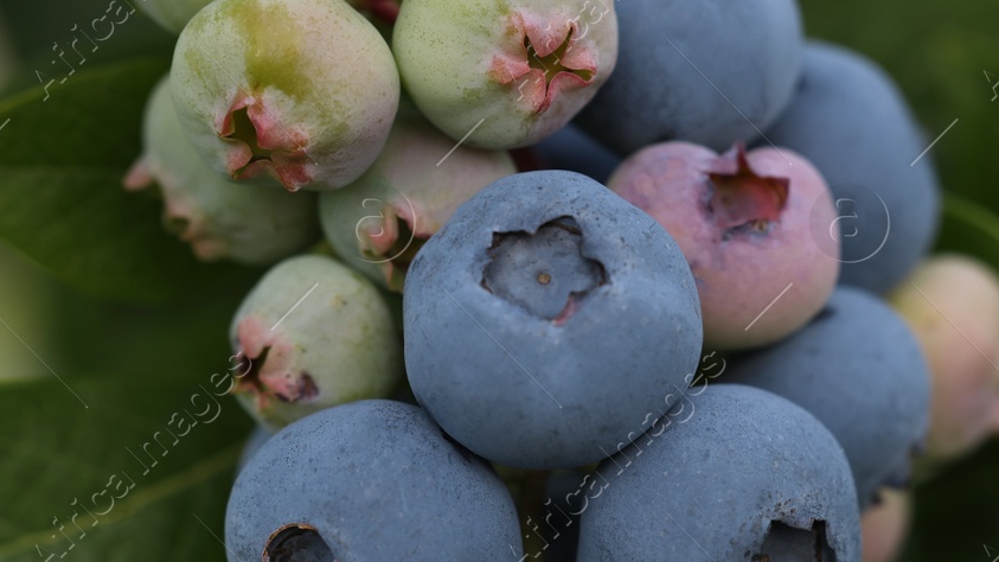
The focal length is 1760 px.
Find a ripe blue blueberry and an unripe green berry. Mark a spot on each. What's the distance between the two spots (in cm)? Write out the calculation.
Ripe blue blueberry: pixel (719, 542), depth ≈ 8.9 cm
Unripe green berry: pixel (286, 84), depth ≈ 8.7 cm
Difference across the image ≈ 3.1 cm
Depth difference = 8.9 - 8.7 = 0.2 cm
Total distance = √(difference across the image² + depth difference²) = √(3.1² + 0.2²) = 3.1 cm
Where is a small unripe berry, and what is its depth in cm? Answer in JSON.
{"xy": [507, 33], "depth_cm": 8.9}
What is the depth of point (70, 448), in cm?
11.3
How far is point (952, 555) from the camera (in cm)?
15.1
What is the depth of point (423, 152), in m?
0.095
